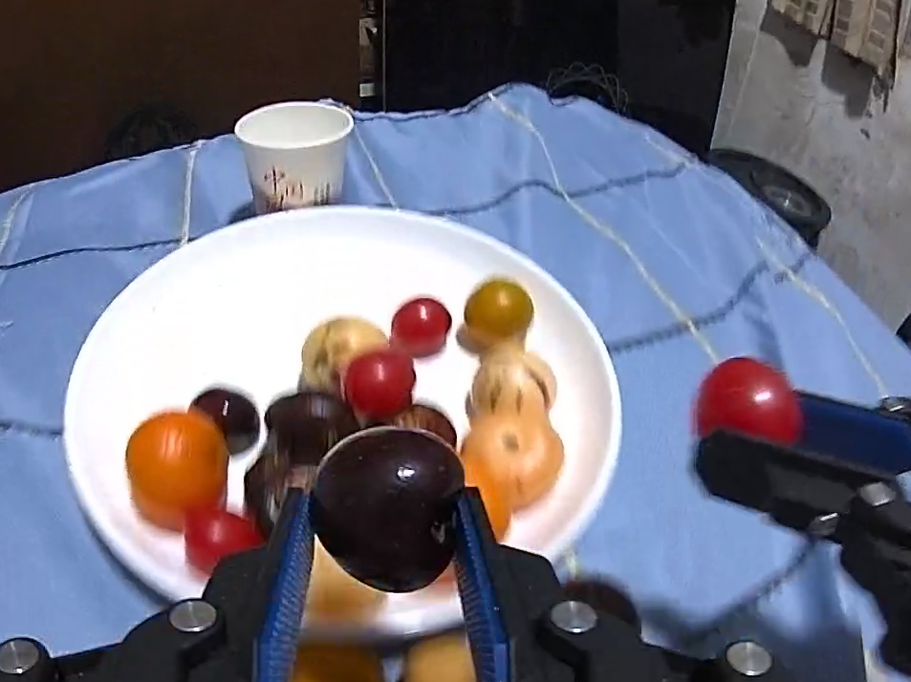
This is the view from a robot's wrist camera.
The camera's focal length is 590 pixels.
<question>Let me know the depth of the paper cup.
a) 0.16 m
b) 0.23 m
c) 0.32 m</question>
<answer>c</answer>
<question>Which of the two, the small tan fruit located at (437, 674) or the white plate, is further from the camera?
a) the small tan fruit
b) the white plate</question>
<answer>b</answer>
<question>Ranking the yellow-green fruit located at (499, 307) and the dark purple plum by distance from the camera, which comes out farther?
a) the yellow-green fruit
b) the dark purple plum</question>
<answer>a</answer>
